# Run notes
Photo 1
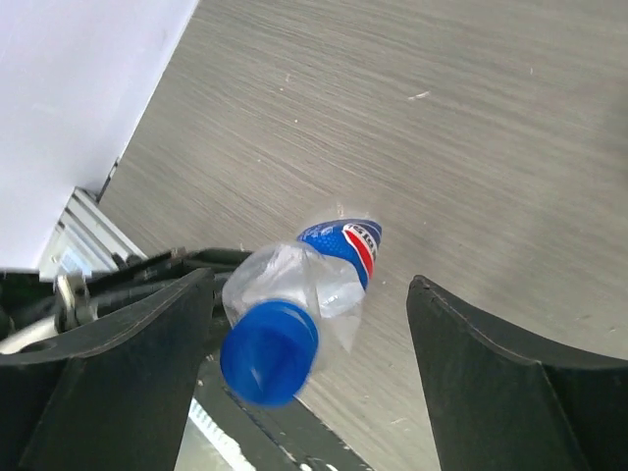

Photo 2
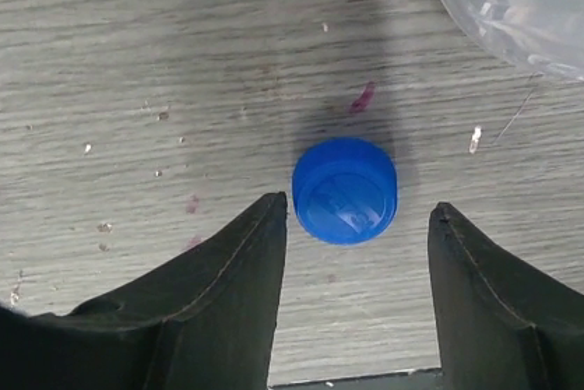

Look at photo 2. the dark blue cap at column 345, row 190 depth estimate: 14.4 cm
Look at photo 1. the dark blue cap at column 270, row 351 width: 2.9 cm
